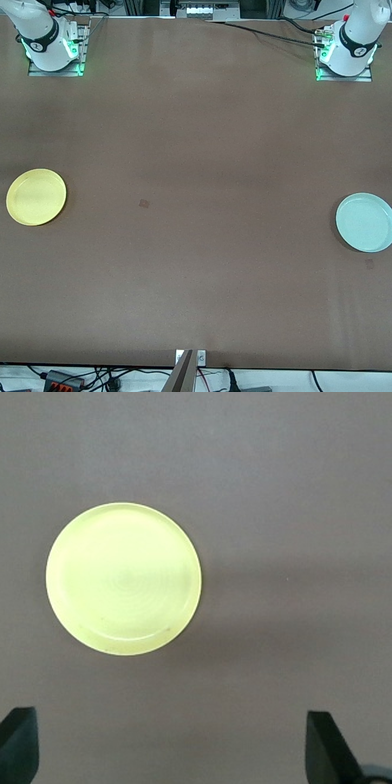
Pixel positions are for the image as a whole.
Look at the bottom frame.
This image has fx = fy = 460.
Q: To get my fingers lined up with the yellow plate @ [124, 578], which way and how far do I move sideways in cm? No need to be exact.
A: 9 cm left
